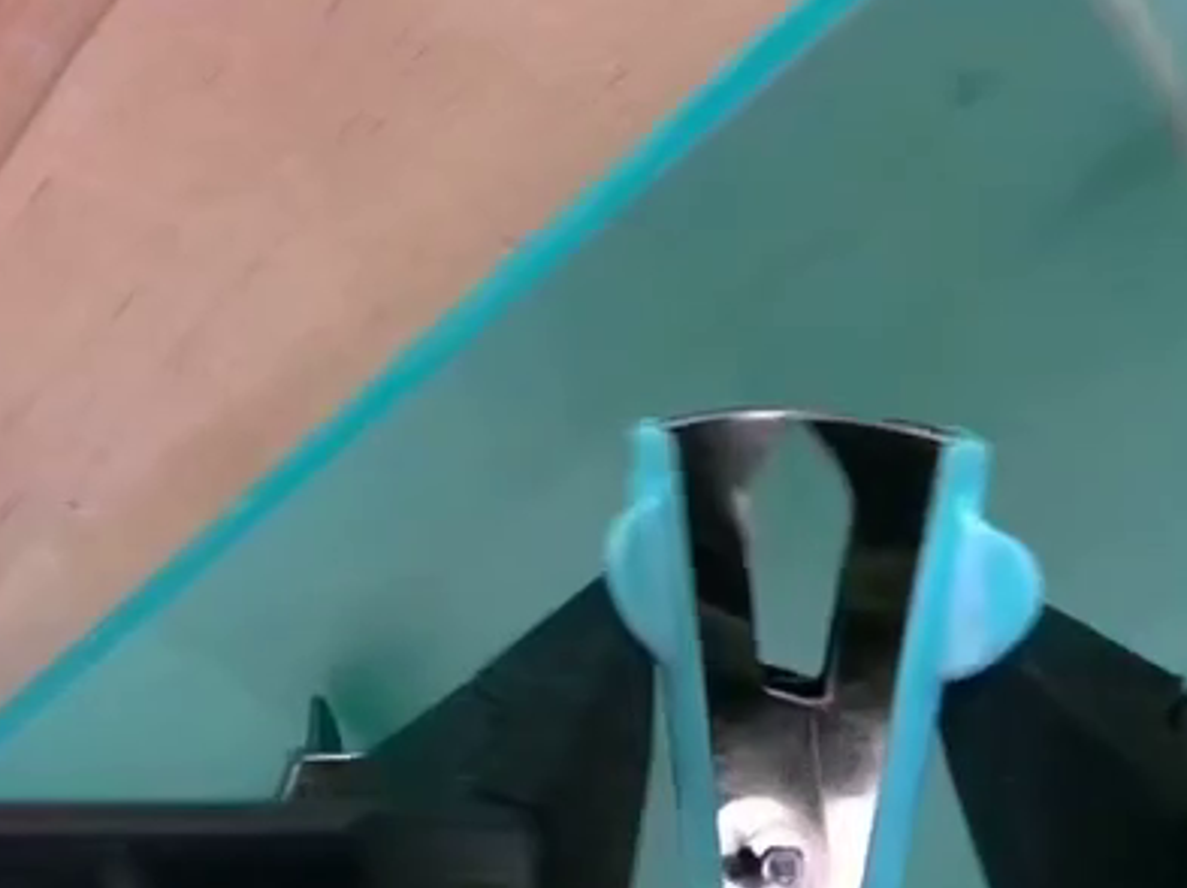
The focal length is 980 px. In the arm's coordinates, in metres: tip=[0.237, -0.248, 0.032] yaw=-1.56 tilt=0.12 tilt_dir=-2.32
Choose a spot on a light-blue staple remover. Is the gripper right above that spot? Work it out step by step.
Light-blue staple remover: at (798, 681)
Spot straight below the gripper: (786, 615)
Gap right in the picture ≈ -0.004 m
Gap up in the picture ≈ 0.012 m (measured in the arm's xy plane; from this camera angle, the point appears below the landing spot)
Picture right, in the arm's axes = (cos(yaw), sin(yaw)) = (cos(-1.56), sin(-1.56)) = (0.011, -1.000)
Picture up, in the arm's axes = (-sin(yaw), cos(yaw)) = (1.000, 0.011)
Move = gap right × picture right + gap up × picture up = -0.004 × (0.011, -1.000) + 0.012 × (1.000, 0.011) = (0.012, 0.004) m
Goal = tip + move = (0.237, -0.248) + (0.012, 0.004) = (0.249, -0.244) m
Length of the move = √(0.012² + 0.004²) = 0.013 m
Lined up (within 0.02 m)? 0.013 < 0.02, so yes
